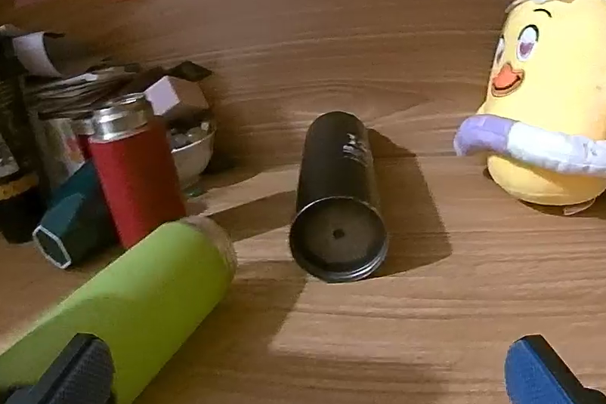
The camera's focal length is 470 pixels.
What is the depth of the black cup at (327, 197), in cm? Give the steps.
Physical size ≈ 5.2 cm
Edges: (297, 197), (378, 197)
Apparent size = 378 - 297 = 81 px
Depth = focal length × physical size / apparent size = 470 × 5.2 / 81 = 30.2 cm
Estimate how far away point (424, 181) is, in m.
0.427
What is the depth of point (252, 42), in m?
0.473
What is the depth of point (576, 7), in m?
0.278
